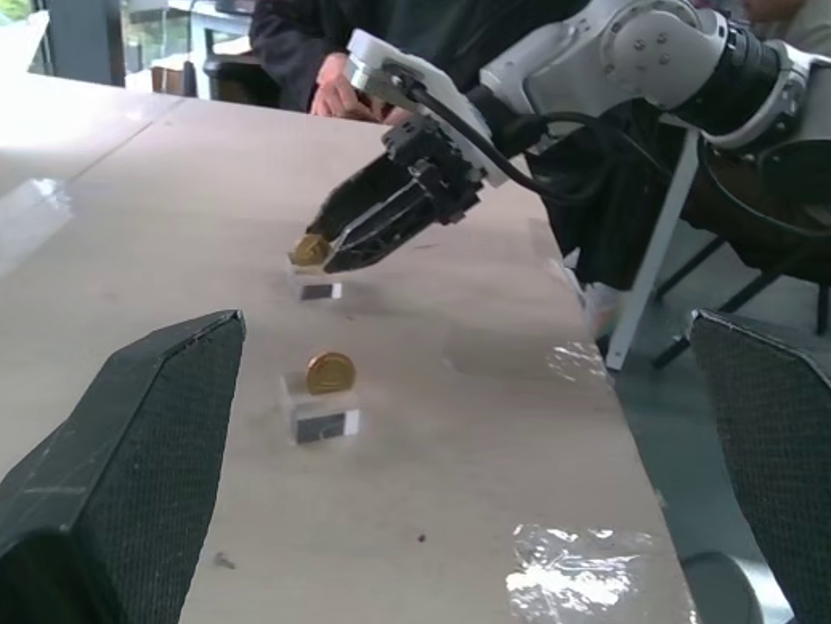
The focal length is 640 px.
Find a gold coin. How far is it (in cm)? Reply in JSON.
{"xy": [332, 369], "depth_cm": 27.3}
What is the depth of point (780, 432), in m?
0.078
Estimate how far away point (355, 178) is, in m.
0.360
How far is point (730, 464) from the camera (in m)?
0.092
